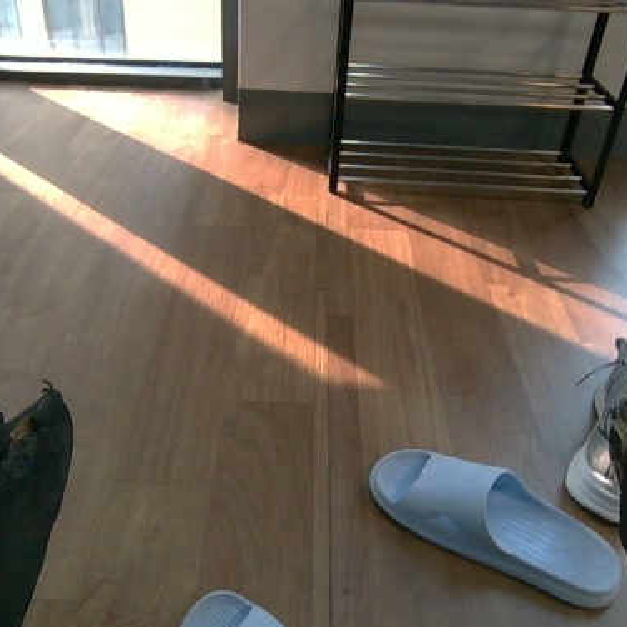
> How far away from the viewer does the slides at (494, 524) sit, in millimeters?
629
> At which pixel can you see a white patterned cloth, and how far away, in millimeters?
not visible
